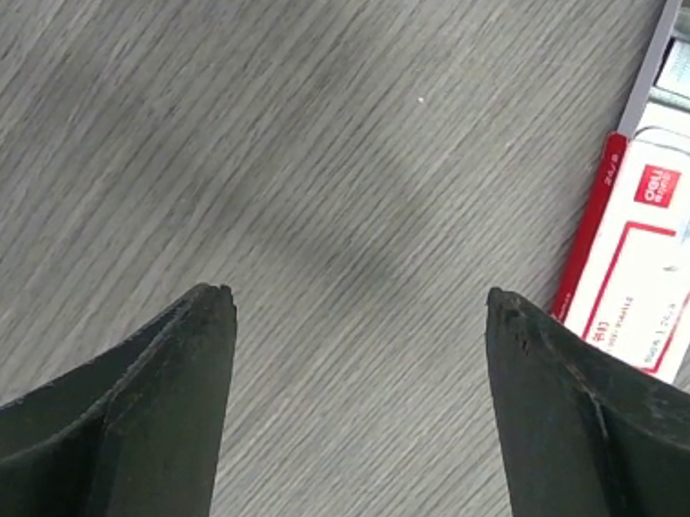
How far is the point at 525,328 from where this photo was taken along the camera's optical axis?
0.115m

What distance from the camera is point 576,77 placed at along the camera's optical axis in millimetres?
176

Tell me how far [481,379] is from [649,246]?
60 mm

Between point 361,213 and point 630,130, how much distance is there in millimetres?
71

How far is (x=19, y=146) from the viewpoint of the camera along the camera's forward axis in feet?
0.559

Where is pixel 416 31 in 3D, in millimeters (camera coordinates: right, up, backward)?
(17, 54, -168)

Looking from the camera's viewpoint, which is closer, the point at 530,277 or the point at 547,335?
the point at 547,335

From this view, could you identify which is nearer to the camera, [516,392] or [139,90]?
[516,392]

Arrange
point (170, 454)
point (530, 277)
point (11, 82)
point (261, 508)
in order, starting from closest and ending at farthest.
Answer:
point (170, 454)
point (11, 82)
point (530, 277)
point (261, 508)

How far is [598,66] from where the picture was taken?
0.175 m

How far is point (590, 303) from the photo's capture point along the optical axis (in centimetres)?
18.8

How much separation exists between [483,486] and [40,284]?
14.1 centimetres

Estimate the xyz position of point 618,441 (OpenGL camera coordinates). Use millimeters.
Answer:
(28, -19, -74)

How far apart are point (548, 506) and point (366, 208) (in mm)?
99

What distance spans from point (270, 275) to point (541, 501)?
102mm

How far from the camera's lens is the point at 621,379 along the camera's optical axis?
92 millimetres

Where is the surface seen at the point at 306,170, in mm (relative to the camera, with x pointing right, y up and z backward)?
(-9, 22, -179)

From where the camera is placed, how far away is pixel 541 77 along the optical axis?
0.574 ft

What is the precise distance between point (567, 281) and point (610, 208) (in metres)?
0.024

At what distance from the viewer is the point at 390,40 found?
0.168 m

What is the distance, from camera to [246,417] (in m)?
0.205

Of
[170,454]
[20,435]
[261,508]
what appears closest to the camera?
[20,435]

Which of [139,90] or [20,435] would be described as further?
[139,90]
